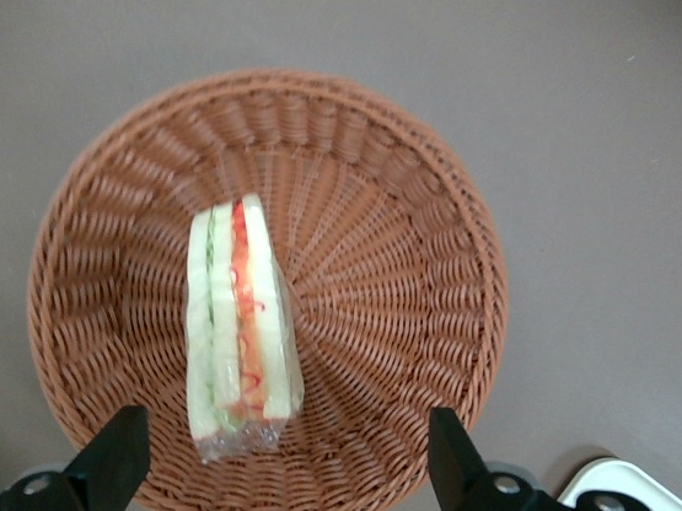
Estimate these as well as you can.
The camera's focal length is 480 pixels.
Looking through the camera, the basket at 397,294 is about 34 centimetres away.
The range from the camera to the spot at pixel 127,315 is 32 centimetres.
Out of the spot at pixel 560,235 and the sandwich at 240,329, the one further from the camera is the spot at pixel 560,235.
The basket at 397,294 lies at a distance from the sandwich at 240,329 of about 14 centimetres.
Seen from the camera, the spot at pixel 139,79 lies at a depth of 33 centimetres.
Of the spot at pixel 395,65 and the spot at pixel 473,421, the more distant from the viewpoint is the spot at pixel 395,65.
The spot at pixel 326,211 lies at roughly 33 centimetres from the camera.
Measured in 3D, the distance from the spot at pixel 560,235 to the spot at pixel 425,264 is 11 centimetres.
